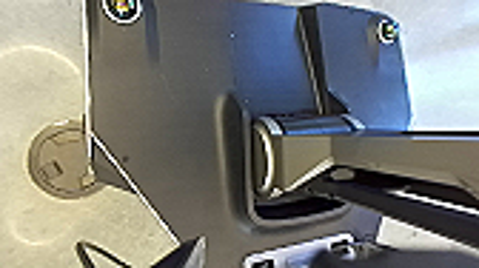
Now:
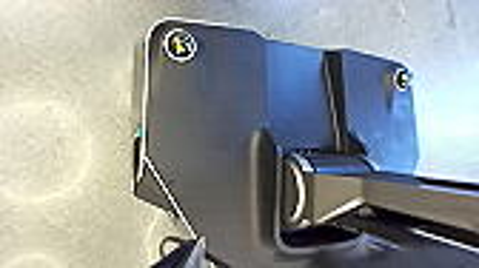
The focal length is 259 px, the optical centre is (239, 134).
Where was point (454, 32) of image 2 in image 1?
out of view
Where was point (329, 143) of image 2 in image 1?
[309, 106]
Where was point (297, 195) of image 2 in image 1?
[266, 161]
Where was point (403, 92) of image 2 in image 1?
[389, 45]
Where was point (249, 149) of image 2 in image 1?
[213, 117]
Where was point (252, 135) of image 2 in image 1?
[215, 101]
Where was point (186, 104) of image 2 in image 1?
[136, 70]
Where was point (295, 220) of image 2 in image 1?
[266, 189]
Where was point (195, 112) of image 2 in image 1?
[147, 79]
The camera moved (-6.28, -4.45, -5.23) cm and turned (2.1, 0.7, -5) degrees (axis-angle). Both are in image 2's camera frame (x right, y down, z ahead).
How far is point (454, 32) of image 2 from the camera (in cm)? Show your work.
Same point in image 1: out of view, so can't triangulate
Estimated depth ≈ 120.1 cm
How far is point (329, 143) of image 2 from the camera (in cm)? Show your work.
Same point in image 1: (309, 106)
Lens distortion: small
Corrected for the turn = (309, 106) rotated by (-2.1, -0.7, 5) degrees = (307, 122)
Disparity in x = 307 - 329 = -22 px
Pixels from centre = 307 - 239 = 68 px
Depth = (focal length × move right - pixels from centre × move ahead) / disparity = (259 × (-6.28) - 68 × (-5.23)) / (-22) = (-1626.52 - (-355.64)) / (-22) = -1270.88 / (-22) = 57.8 cm
